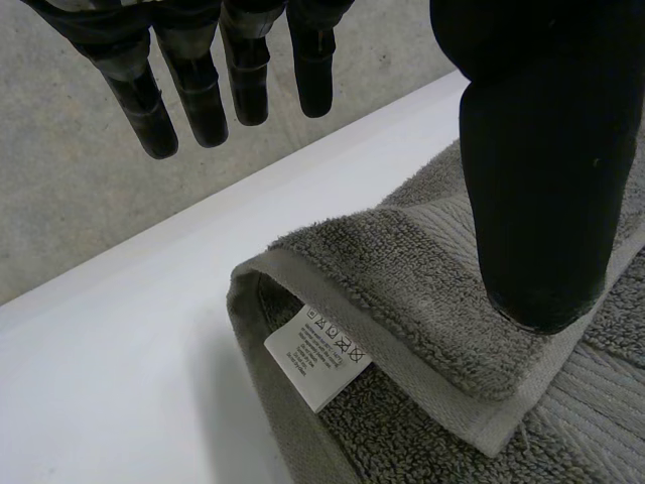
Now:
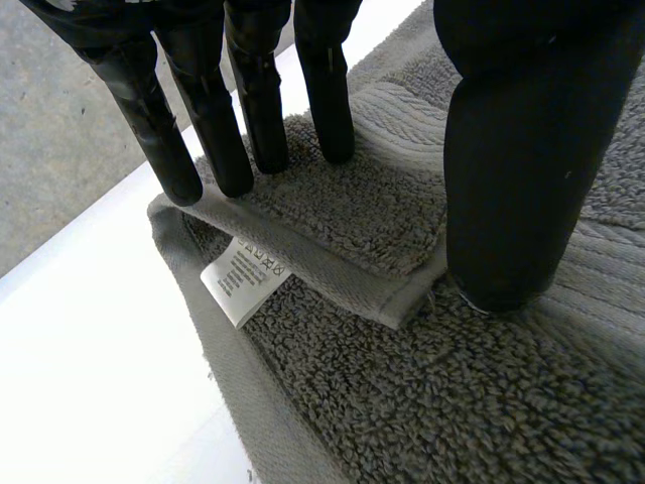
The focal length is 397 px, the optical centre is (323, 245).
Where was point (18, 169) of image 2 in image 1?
[81, 191]
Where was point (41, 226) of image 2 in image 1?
[86, 246]
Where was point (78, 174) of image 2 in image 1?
[132, 204]
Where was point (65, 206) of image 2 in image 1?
[113, 231]
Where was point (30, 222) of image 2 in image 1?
[78, 240]
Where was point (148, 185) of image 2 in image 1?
[197, 227]
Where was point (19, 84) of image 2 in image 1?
[105, 117]
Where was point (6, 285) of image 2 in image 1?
[41, 297]
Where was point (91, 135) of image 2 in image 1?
[154, 171]
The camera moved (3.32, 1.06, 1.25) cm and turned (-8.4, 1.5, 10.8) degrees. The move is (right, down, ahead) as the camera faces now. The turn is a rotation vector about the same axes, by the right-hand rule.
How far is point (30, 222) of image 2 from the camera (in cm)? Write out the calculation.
Match in image 1: (78, 240)
Lens distortion: small
Without the rotation = (78, 240) rotated by (8.4, -1.5, -10.8) degrees = (60, 229)
Parallax in x = 60 - 30 = 30 px
Pixels from centre = 60 - 323 = -263 px
Depth = (focal length * move right - pixels from centre * move ahead) / parallax = (397 * 3.32 - (-263) * 1.25) / 30 = (1318.04 - (-328.75)) / 30 = 1646.79 / 30 = 54.9 cm
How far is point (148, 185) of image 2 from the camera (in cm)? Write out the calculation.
Match in image 1: (197, 227)
Lens distortion: small
Without the rotation = (197, 227) rotated by (8.4, -1.5, -10.8) degrees = (177, 193)
Parallax in x = 177 - 148 = 29 px
Pixels from centre = 177 - 323 = -146 px
Depth = (focal length * move right - pixels from centre * move ahead) / parallax = (397 * 3.32 - (-146) * 1.25) / 29 = (1318.04 - (-182.5)) / 29 = 1500.54 / 29 = 51.7 cm
